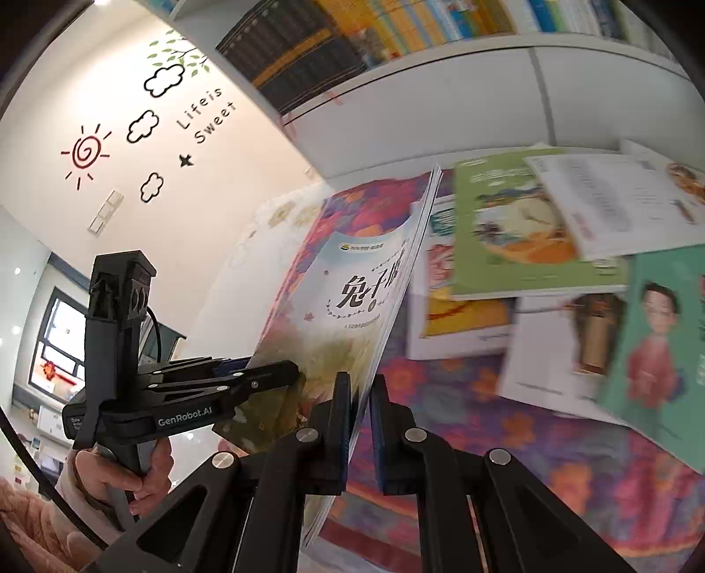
In this image, the depth of the light green picture book seen at <520, 225> is roughly 9.1 inches.
In this image, the depth of the surface at <323, 439> is roughly 3.1 inches.
In this image, the depth of the white bookshelf seen at <441, 97> is roughly 12.5 inches.
In this image, the depth of the surface at <166, 251> is roughly 47.3 inches.
In this image, the depth of the surface at <222, 203> is roughly 55.7 inches.
